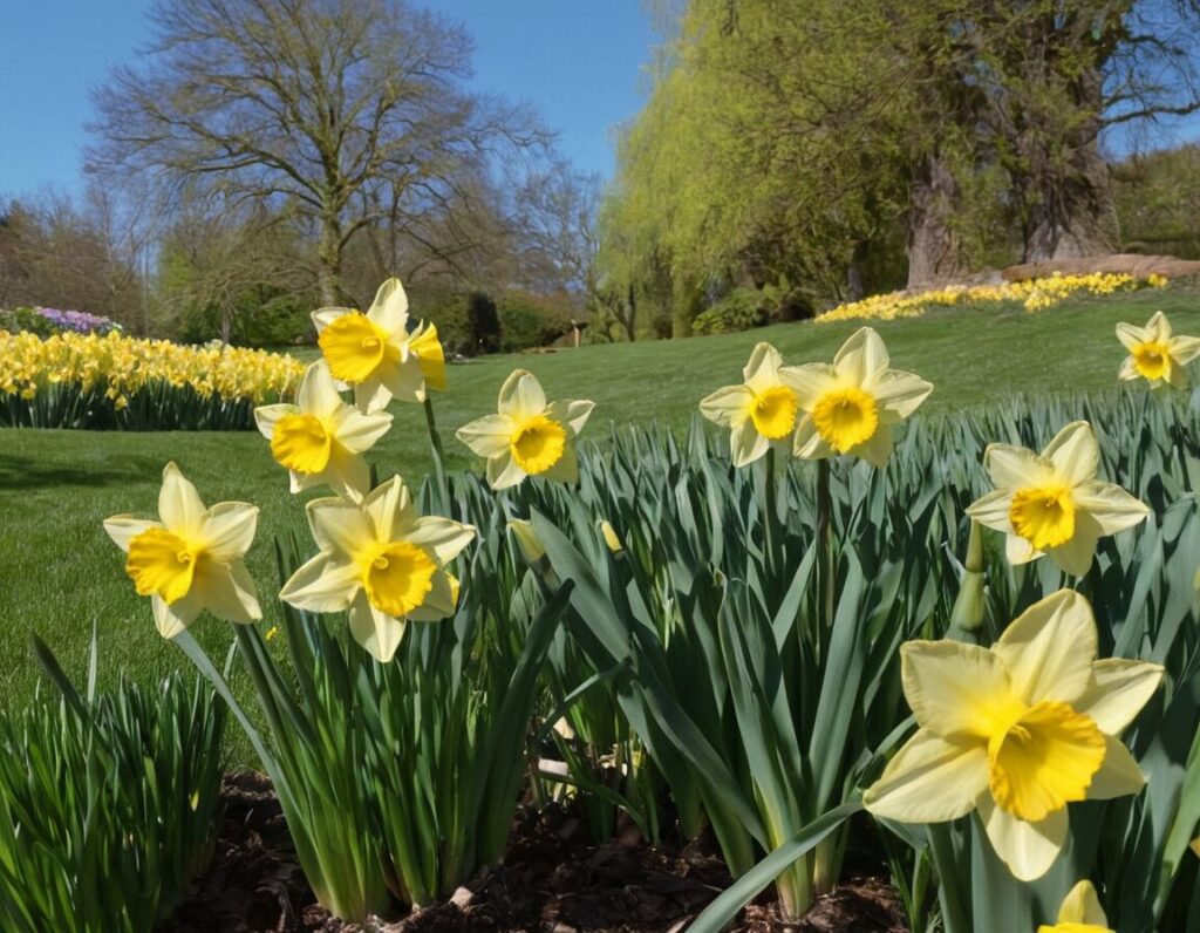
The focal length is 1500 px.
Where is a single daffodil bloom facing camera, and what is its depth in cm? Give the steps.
Position in the image: (1016, 731)
Edge pixels: (899, 821), (1144, 661)
Apparent span = √((1144 - 899)² + (821 - 661)²) = 293 px
Actual span ≈ 9.2 cm
Depth = focal length × actual span / apparent span = 1500 × 9.2 / 293 = 47.1 cm
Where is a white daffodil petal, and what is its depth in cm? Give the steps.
Position in the image: (931, 781)
Edge pixels: (863, 804), (987, 760)
Apparent span = √((987 - 863)² + (804 - 760)²) = 132 px
Actual span ≈ 4.2 cm
Depth = focal length × actual span / apparent span = 1500 × 4.2 / 132 = 47.7 cm
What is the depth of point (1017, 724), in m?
0.463
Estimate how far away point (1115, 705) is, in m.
0.479
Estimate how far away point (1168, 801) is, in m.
0.537
